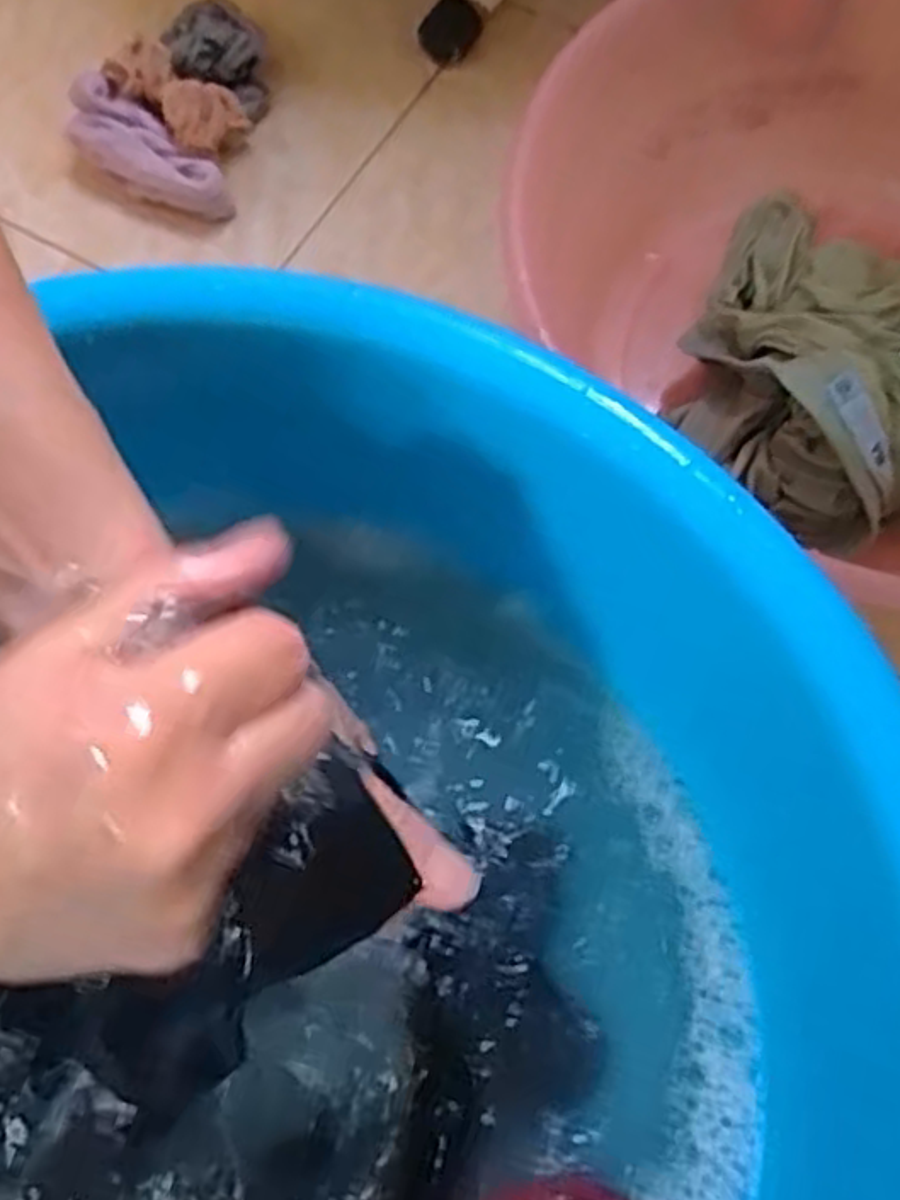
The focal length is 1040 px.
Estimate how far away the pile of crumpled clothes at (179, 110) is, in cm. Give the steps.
Edges: (203, 0), (204, 222)
Real size ≈ 13.0 cm
Size in pixels = √((204 − 203)² + (222 − 0)²) = 222 px
Depth = focal length × real size ÷ size in pixels = 1040 × 13.0 ÷ 222 = 60.9 cm
